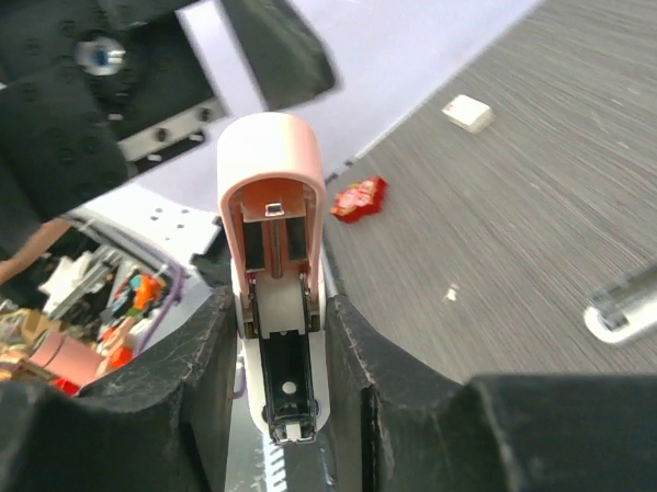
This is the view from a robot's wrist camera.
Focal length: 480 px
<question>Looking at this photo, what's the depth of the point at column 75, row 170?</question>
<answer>I'd say 0.172 m.</answer>
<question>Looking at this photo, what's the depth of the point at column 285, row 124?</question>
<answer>I'd say 0.096 m.</answer>
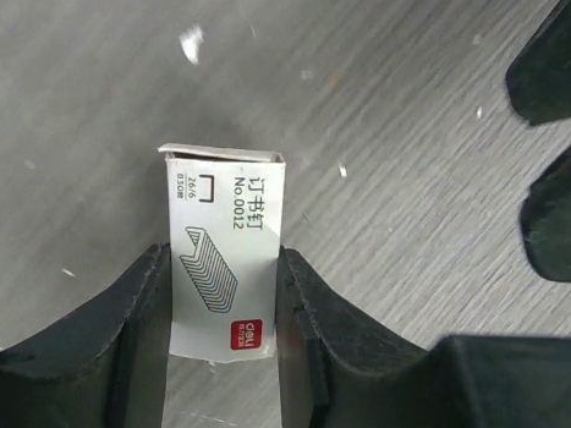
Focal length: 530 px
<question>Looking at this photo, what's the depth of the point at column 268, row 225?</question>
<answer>I'd say 0.133 m.</answer>
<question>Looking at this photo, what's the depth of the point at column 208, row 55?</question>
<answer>I'd say 0.162 m.</answer>
